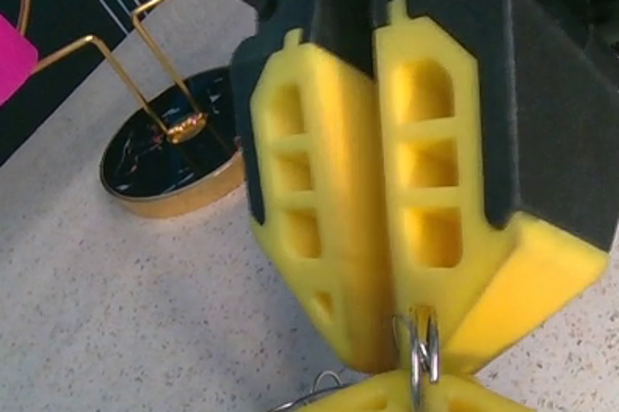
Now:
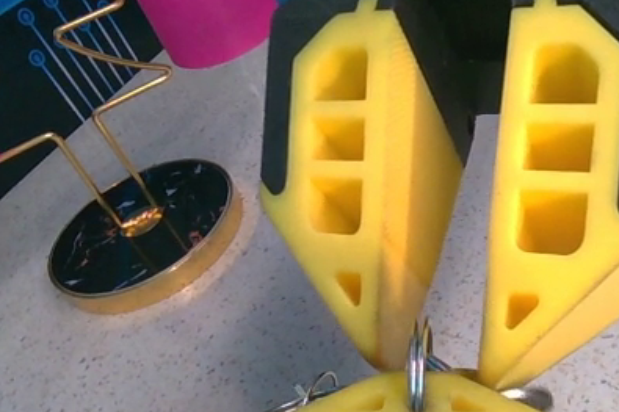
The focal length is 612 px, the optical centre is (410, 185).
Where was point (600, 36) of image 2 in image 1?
moved
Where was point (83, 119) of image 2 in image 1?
[127, 32]
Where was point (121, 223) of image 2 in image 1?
[167, 130]
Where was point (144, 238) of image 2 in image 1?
[190, 144]
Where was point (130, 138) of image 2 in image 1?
[174, 49]
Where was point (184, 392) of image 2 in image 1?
[234, 290]
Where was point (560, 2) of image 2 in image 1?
moved
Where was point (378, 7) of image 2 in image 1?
moved
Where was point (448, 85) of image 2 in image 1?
moved
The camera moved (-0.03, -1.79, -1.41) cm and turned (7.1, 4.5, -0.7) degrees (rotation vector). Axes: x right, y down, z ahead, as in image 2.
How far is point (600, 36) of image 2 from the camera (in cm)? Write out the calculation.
Same point in image 1: it moved, so can't triangulate
Depth ≈ 9.5 cm
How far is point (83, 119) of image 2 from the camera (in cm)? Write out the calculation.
Same point in image 1: (127, 32)
Lens distortion: small
With the camera's turn undone = (127, 32) rotated by (-7.1, -4.5, 0.7) degrees = (75, 102)
Disparity in y = 102 − 119 = -17 px
Pixels from centre = 102 − 185 = -83 px
Depth = (focal length × move down − pixels from centre × move ahead) ÷ disparity = (612 × (-1.79) − (-83) × (-1.41)) ÷ (-17) = (-1095.48 − 117.03) ÷ (-17) = -1212.51 ÷ (-17) = 71.3 cm
